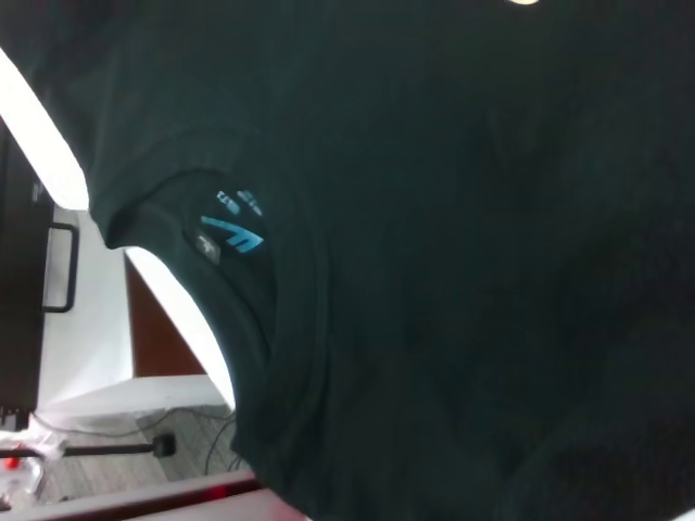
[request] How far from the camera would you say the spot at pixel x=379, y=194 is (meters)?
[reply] about 0.297 meters
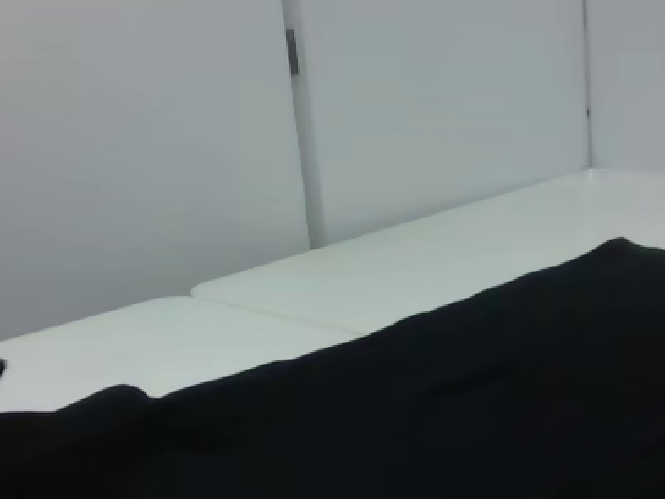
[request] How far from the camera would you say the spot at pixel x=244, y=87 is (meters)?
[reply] about 0.975 meters
